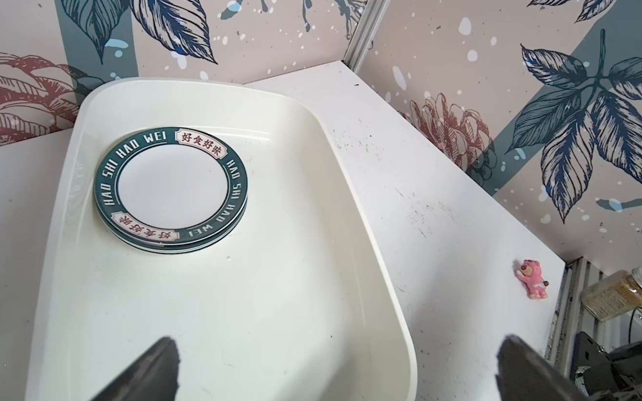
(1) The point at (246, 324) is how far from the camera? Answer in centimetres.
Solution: 40.7 cm
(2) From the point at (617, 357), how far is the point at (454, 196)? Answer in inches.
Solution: 13.4 in
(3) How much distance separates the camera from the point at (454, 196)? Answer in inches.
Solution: 27.3 in
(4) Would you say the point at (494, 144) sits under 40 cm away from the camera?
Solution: no
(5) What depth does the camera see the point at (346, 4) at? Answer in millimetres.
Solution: 736 mm
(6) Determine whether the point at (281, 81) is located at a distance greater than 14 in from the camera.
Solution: yes
